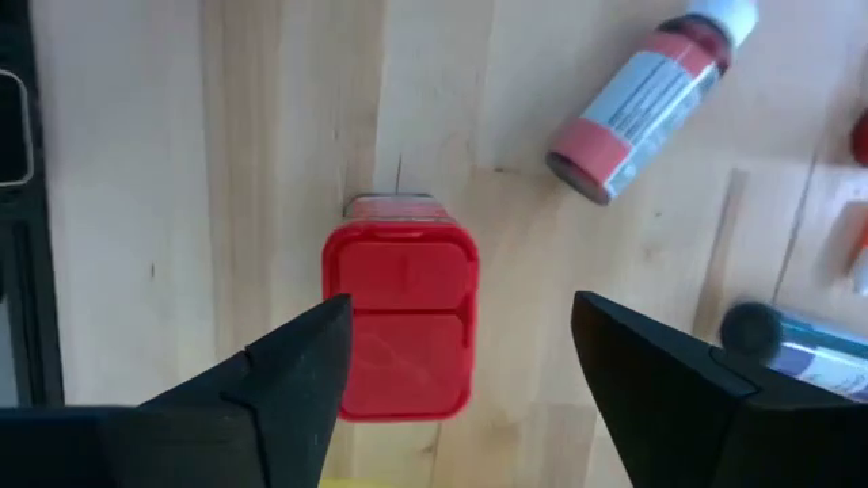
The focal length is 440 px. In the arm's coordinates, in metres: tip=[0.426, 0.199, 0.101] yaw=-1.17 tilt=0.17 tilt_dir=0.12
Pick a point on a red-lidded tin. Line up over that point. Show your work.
Red-lidded tin: at (399, 252)
Going straight down, the gripper lands at: (462, 286)
Offset right in the picture ~ -0.019 m
Offset up in the picture ~ 0.011 m
Picture right, in the arm's axes = (cos(yaw), sin(yaw)) = (cos(-1.17), sin(-1.17)) = (0.390, -0.921)
Picture up, in the arm's axes = (-sin(yaw), cos(yaw)) = (0.921, 0.390)
Move = offset right * picture right + offset up * picture up = -0.019 * (0.390, -0.921) + 0.011 * (0.921, 0.390) = (0.003, 0.022) m
Goal = tip + move = (0.426, 0.199) + (0.003, 0.022) = (0.429, 0.221) m
Length of the move = sqrt(0.003**2 + 0.022**2) = 0.022 m
Already lined up (within 0.02 m)? 0.022 >= 0.02, so no
